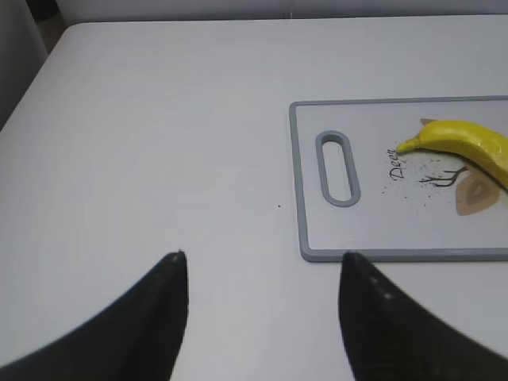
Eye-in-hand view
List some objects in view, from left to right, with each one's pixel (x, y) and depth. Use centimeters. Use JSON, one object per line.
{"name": "white cutting board", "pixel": [397, 216], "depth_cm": 39.5}
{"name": "yellow banana", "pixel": [488, 148], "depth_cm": 41.0}

